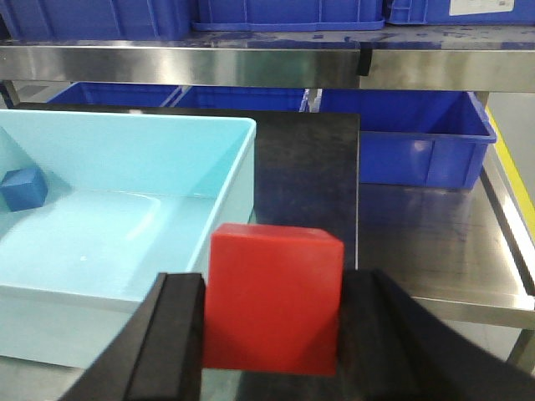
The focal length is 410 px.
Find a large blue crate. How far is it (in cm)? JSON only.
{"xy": [259, 16], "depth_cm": 73.4}
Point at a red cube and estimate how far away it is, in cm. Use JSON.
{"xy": [276, 276], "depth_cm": 10.1}
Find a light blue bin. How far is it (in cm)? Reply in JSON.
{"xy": [142, 185], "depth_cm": 47.6}
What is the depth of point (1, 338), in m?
0.303
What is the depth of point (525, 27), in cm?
64.9
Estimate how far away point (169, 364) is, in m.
0.077
